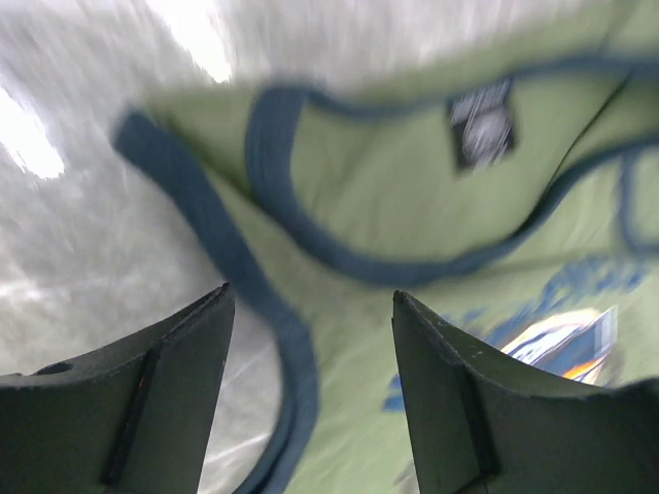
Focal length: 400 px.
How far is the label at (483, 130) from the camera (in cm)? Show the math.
Actual span ~ 4.3 cm
Endpoints: (479, 90), (487, 167)
Span in the image = sqrt((487 - 479)**2 + (167 - 90)**2) = 77 px
Distance from the camera = focal length * actual span / span in the image = 400 * 4.3 / 77 = 22.3 cm
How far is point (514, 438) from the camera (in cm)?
5.4
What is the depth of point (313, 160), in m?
0.190
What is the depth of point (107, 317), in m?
0.182
